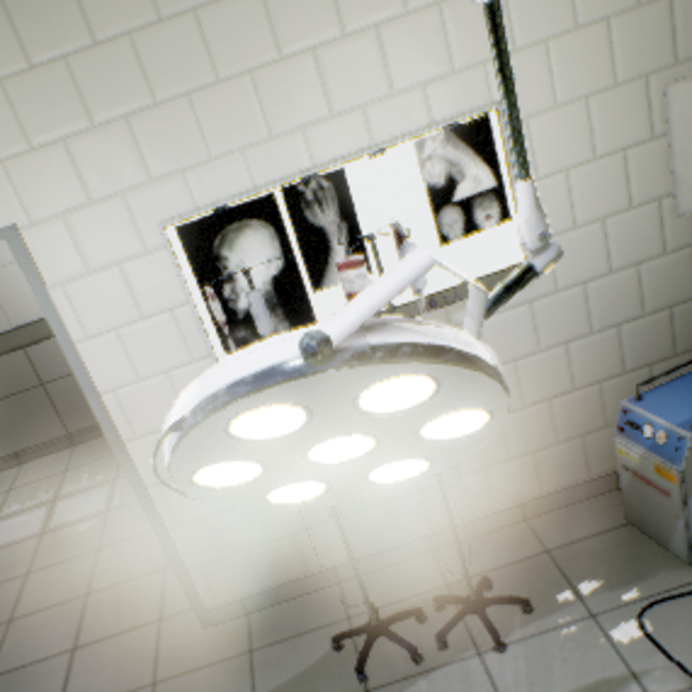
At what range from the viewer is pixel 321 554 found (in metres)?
3.81

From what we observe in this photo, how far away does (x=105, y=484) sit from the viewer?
5831mm

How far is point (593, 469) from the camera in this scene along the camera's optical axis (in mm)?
3893

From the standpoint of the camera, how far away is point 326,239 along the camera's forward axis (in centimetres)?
324

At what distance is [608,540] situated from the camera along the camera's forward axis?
3589 millimetres

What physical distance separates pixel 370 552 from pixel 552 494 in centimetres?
96

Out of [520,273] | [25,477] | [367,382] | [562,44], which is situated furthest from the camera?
[25,477]

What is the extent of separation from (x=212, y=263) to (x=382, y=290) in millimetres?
2144

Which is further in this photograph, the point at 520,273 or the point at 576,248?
the point at 576,248

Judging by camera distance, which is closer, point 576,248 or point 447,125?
point 447,125

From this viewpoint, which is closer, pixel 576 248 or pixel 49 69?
pixel 49 69

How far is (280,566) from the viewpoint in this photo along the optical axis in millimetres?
3795

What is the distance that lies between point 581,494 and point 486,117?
1885mm

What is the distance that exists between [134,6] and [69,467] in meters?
4.34

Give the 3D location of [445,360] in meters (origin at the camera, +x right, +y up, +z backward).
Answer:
(0.15, -0.03, -1.17)

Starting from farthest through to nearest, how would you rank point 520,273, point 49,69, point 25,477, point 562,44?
point 25,477 → point 562,44 → point 49,69 → point 520,273

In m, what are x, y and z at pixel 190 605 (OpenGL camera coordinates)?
(-0.85, -1.43, -4.05)

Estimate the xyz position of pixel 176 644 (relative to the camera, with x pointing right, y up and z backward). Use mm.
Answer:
(-873, -1539, -3771)

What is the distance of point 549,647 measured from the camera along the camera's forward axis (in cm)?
307

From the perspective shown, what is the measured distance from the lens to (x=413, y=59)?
319cm

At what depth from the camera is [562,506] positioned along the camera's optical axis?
12.8ft

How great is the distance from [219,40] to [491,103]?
3.52 ft

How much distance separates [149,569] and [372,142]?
110 inches
